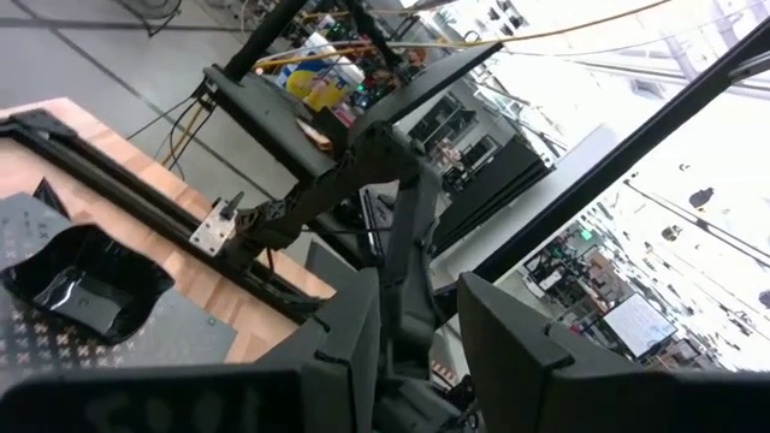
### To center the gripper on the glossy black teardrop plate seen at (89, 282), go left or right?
Left

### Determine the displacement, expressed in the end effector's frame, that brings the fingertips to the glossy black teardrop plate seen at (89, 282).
Left: 25.8 cm, down: 10.2 cm, forward: 18.5 cm

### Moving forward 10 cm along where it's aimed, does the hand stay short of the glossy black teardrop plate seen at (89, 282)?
Yep

